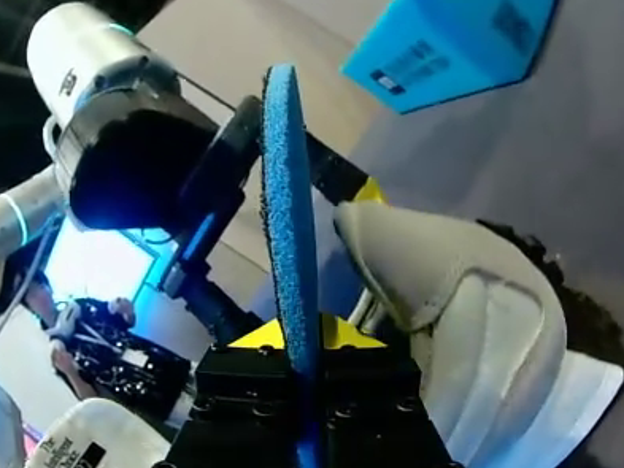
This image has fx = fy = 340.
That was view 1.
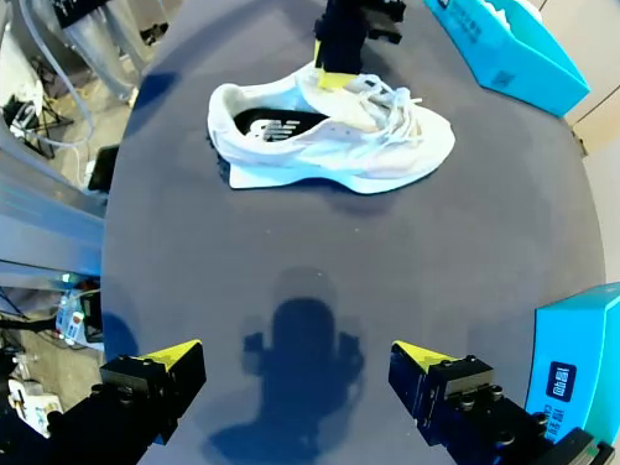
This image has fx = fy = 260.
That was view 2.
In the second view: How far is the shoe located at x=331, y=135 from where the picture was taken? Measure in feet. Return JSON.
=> {"estimate_ft": 0.7}
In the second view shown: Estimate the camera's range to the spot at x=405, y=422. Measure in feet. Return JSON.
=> {"estimate_ft": 0.8}
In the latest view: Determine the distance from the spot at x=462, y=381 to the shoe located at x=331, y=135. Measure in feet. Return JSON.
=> {"estimate_ft": 0.7}
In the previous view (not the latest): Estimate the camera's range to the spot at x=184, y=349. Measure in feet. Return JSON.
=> {"estimate_ft": 6.3}
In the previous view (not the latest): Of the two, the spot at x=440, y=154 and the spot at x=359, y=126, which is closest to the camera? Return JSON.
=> {"estimate": "spot at x=440, y=154"}
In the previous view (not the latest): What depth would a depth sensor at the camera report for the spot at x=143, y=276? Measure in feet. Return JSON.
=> {"estimate_ft": 6.0}
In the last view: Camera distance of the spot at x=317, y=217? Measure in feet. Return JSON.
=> {"estimate_ft": 1.0}
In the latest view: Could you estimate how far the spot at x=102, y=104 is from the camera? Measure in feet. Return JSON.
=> {"estimate_ft": 4.3}
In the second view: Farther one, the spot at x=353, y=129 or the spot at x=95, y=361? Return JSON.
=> {"estimate": "spot at x=95, y=361"}
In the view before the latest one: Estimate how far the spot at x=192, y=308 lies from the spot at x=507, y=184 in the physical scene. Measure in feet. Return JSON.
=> {"estimate_ft": 0.8}
